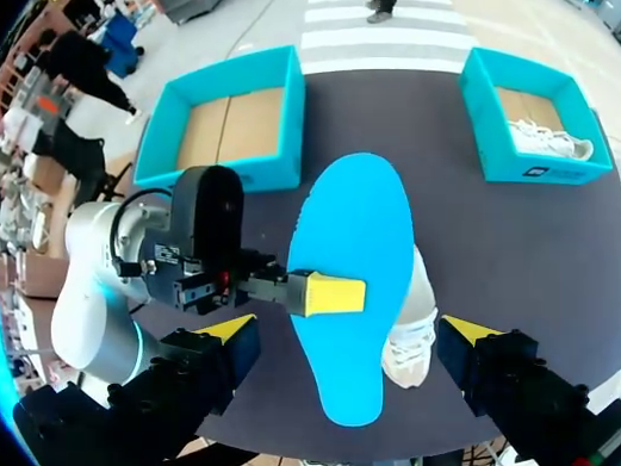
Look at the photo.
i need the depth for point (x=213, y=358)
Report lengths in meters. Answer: ~0.073 m
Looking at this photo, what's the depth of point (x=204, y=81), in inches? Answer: ~20.8 in
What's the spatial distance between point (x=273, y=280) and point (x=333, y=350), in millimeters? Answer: ~75 mm
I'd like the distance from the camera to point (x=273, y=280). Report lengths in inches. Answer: ~6.2 in
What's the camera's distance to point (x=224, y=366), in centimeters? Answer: ~7.8 cm
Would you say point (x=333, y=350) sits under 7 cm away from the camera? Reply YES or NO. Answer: NO
